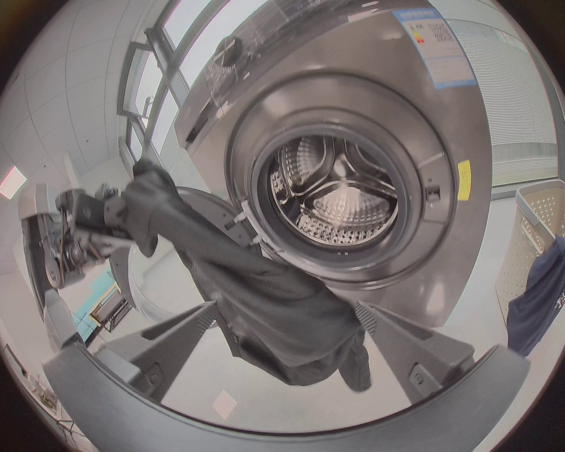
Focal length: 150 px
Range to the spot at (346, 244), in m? 0.378 m.
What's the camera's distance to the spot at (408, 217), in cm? 19.6 cm.
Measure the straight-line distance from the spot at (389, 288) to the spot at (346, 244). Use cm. 14.9 cm.
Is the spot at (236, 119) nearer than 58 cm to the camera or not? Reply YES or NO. YES.
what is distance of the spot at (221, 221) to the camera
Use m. 0.352 m.
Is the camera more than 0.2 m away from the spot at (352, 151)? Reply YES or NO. YES.
